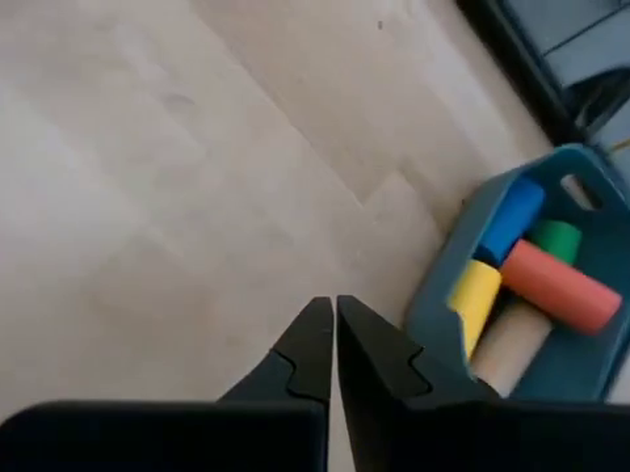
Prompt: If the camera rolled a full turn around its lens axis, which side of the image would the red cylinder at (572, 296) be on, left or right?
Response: Right.

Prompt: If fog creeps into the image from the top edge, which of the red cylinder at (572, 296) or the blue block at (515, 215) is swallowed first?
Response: The blue block.

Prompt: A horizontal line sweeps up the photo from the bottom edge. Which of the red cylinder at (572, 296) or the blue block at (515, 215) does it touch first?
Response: The red cylinder.

